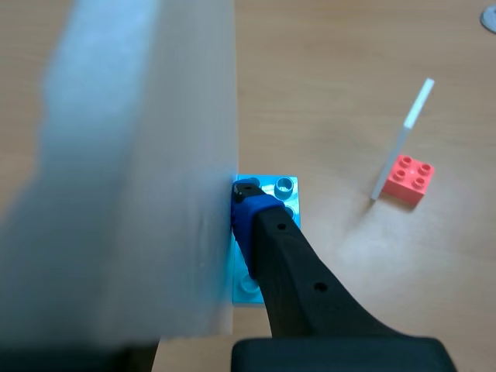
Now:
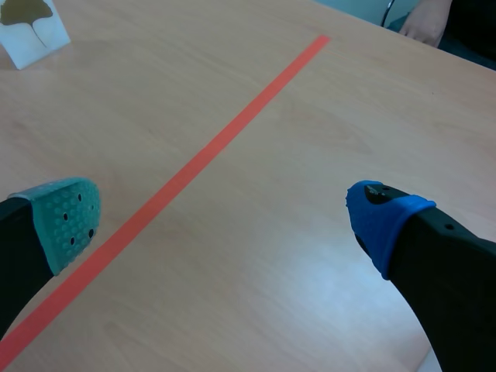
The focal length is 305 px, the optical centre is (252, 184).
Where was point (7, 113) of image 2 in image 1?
out of view
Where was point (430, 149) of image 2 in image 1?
[305, 71]
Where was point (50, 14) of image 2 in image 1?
out of view
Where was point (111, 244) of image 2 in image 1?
out of view
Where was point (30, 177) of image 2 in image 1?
out of view
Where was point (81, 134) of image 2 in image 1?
out of view
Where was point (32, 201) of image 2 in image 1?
on the gripper
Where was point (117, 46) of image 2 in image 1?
out of view
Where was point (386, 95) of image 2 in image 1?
[253, 37]
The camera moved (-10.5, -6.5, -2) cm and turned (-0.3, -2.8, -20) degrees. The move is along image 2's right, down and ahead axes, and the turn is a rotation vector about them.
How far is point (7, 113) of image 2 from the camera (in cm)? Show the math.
Same point in image 1: out of view, so can't triangulate
Depth by eye ≈ 39.0 cm
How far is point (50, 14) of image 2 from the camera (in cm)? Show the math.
Same point in image 1: out of view, so can't triangulate
Depth by eye ≈ 43.3 cm
